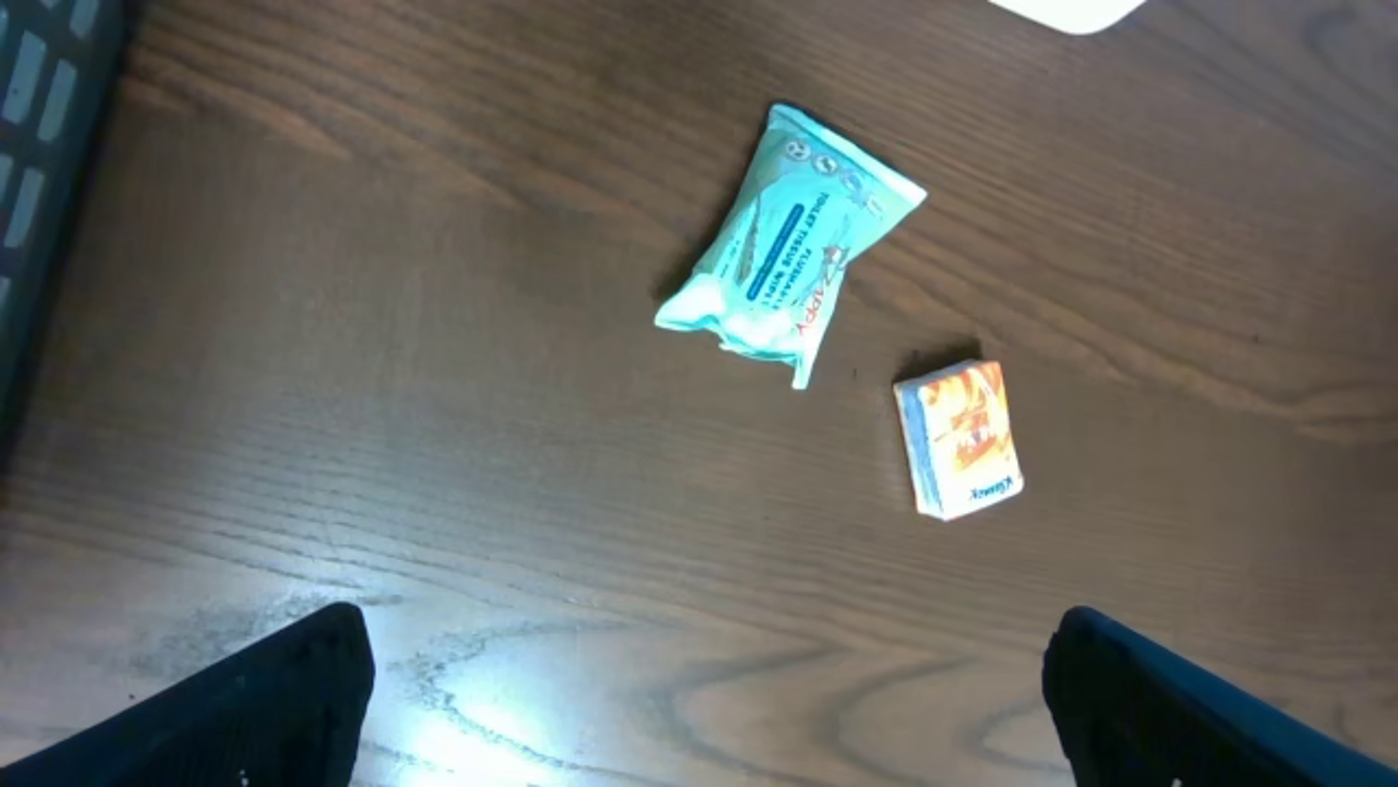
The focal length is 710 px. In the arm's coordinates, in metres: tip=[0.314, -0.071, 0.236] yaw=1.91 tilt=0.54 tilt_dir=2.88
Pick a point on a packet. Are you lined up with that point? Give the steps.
Packet: at (822, 204)
Going straight down, the gripper lands at: (531, 458)
Gap right in the picture ≈ 0.124 m
Gap up in the picture ≈ 0.118 m
Picture right, in the arm's axes = (cos(yaw), sin(yaw)) = (cos(1.91), sin(1.91)) = (-0.333, 0.943)
Picture up, in the arm's axes = (-sin(yaw), cos(yaw)) = (-0.943, -0.333)
Move = gap right × picture right + gap up × picture up = 0.124 × (-0.333, 0.943) + 0.118 × (-0.943, -0.333) = (-0.153, 0.078) m
Goal = tip + move = (0.314, -0.071) + (-0.153, 0.078) = (0.161, 0.007) m
Length of the move = √((-0.153)² + 0.078²) = 0.172 m
Lined up (within 0.02 m)? 0.172 ≥ 0.02, so no
